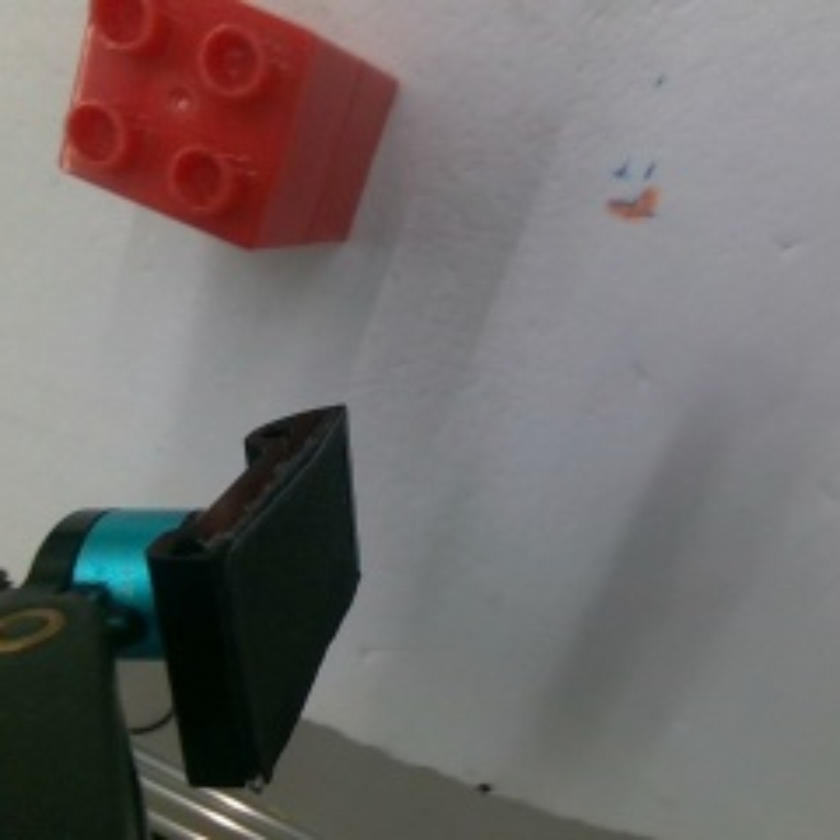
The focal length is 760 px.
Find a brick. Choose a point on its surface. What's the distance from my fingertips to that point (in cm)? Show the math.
Where the fingertips would meet: at (600, 470), depth ≈ 11.4 cm
Brick: at (229, 117), depth ≈ 10.4 cm
Ahead = object depth − fingertip depth = 10.4 − 11.4 = -1.0 cm
Right of the fingertips ≈ -5.2 cm
Down from the fingertips ≈ -4.9 cm
Straight-line distance = √(ahead² + right² + down²) = √((-1.0)² + (-5.2)² + (-4.9)²) = 7.2 cm
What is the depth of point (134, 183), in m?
0.11
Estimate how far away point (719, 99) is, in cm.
13.0
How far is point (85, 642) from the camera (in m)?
0.06
